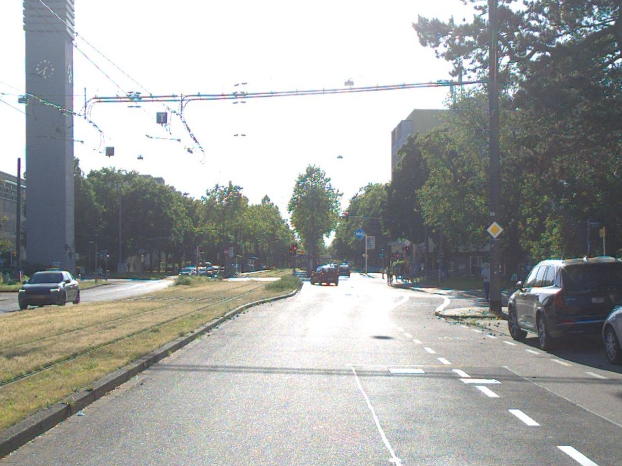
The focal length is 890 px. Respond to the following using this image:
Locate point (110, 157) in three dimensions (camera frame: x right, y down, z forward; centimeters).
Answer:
(-742, -266, 3344)

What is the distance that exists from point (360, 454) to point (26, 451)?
107 inches

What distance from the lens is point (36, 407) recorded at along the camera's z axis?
28.5 feet

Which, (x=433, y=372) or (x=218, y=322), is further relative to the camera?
(x=218, y=322)

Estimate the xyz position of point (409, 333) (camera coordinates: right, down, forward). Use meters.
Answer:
(2.34, 2.29, 21.12)

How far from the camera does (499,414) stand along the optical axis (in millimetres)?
9155

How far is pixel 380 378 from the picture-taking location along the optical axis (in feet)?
40.3

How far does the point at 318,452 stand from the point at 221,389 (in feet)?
13.1

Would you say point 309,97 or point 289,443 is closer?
point 289,443

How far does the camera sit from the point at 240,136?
30.1 m

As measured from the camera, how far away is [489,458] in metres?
7.07

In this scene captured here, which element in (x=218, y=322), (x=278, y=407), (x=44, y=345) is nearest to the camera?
(x=278, y=407)

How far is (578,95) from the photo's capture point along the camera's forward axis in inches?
1161

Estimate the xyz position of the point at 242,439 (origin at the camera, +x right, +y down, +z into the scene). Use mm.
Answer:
(-603, 1740, 7842)

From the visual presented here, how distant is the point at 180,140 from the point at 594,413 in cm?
2212

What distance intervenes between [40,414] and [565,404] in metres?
5.63

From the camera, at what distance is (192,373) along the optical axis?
41.7 feet

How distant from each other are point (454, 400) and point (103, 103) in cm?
2280

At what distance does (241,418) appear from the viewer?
8780mm

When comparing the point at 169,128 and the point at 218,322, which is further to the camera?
the point at 169,128

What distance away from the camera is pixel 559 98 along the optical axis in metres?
29.4

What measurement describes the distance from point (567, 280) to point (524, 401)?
7.40m

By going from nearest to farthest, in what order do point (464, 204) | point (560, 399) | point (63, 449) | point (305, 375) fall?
point (63, 449)
point (560, 399)
point (305, 375)
point (464, 204)
